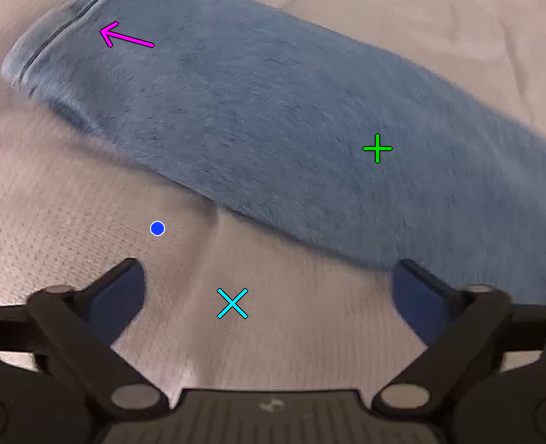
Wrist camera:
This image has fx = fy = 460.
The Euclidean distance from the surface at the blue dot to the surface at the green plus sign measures 0.141 m.
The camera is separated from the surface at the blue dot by 0.195 m.
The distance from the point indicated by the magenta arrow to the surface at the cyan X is 0.169 m.
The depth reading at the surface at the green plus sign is 0.267 m.
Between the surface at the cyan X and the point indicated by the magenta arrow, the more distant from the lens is the point indicated by the magenta arrow.
